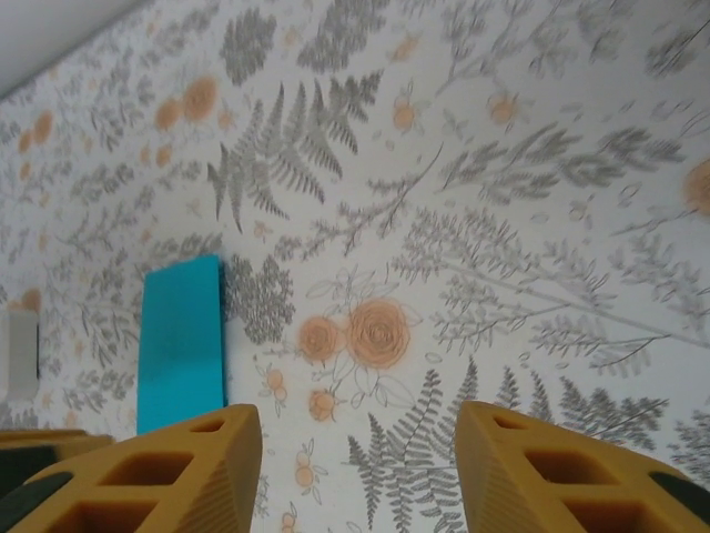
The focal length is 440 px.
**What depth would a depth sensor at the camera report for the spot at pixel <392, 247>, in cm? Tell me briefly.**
It's roughly 25.4 cm from the lens.

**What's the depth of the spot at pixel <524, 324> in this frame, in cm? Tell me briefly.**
I'd estimate 21.3 cm.

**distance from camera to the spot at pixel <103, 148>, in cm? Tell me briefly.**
Roughly 42.5 cm.

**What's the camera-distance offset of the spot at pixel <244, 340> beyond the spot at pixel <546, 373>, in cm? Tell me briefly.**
My estimate is 9.6 cm.

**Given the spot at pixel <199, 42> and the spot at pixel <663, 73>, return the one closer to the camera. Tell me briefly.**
Pretty sure it's the spot at pixel <663, 73>.

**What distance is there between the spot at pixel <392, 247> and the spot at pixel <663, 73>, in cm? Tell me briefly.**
Just about 15.3 cm.

